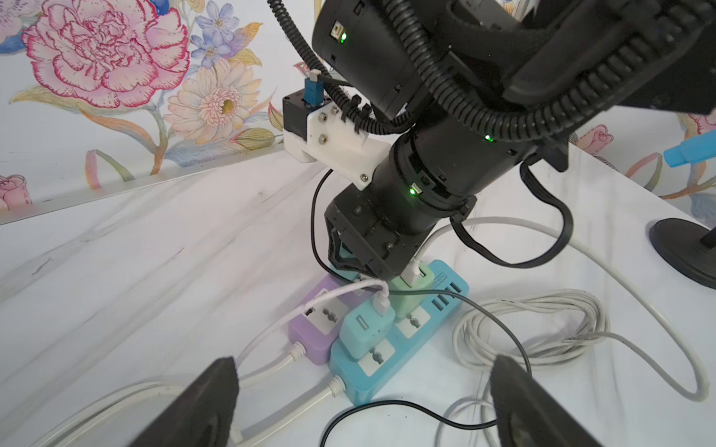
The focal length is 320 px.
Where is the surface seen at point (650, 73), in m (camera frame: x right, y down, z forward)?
(0.088, -0.042, 0.090)

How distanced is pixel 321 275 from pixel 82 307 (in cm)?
23.3

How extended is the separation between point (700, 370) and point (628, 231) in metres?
0.19

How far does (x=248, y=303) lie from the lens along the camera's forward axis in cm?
34.0

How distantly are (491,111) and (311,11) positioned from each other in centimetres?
42.2

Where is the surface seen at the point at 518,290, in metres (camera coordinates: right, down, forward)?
(0.194, 0.074, 0.383)

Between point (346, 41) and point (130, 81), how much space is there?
1.239 ft

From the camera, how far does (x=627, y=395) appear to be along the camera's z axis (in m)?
0.32

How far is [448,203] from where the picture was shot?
0.588ft

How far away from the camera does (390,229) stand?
21.7 centimetres

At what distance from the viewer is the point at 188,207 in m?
0.42

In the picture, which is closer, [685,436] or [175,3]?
[685,436]

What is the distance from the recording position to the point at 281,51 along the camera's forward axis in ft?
1.50

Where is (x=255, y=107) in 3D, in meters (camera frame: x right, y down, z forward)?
(-0.162, -0.172, 0.491)

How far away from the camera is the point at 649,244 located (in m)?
0.46

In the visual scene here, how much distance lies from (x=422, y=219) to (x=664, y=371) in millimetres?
345

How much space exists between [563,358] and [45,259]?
1.802ft

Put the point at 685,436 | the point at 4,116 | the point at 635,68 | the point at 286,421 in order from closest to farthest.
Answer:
1. the point at 635,68
2. the point at 286,421
3. the point at 685,436
4. the point at 4,116

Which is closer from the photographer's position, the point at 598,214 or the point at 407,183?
the point at 407,183

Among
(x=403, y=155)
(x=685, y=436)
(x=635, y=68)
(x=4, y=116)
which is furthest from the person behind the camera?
(x=4, y=116)

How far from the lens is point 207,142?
1.600 ft

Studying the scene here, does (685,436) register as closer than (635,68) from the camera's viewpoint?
No

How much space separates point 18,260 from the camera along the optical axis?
1.135 feet
